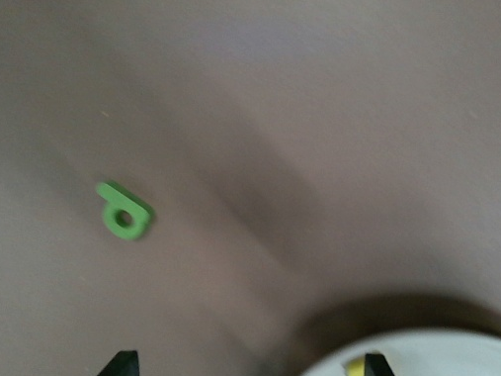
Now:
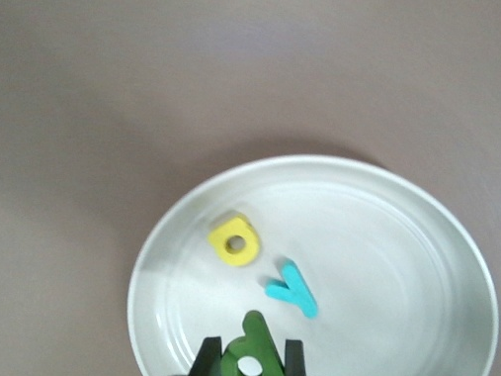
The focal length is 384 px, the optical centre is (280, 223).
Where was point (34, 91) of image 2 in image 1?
[205, 219]
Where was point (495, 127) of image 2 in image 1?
out of view
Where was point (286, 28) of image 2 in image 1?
[463, 205]
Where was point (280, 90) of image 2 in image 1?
[444, 256]
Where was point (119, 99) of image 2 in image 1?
[286, 239]
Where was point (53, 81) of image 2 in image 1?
[227, 214]
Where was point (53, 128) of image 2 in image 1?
[216, 253]
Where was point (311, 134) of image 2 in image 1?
[464, 296]
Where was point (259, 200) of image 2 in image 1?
[405, 348]
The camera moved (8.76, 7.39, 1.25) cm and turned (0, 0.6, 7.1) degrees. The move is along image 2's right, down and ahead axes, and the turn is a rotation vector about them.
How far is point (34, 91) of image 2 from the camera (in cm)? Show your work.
Same point in image 1: (205, 219)
Lens distortion: small
Without the rotation = (205, 219) rotated by (0, -0.6, -7.1) degrees = (201, 229)
Parallax in x = 201 - 34 = 167 px
Pixels from centre = 201 - 280 = -79 px
Depth = (focal length * move right - pixels from centre * move ahead) / parallax = (384 * 8.76 - (-79) * 1.25) / 167 = (3363.84 - (-98.75)) / 167 = 3462.59 / 167 = 20.7 cm
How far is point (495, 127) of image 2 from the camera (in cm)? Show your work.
Same point in image 1: out of view, so can't triangulate
Depth by eye: about 19.0 cm
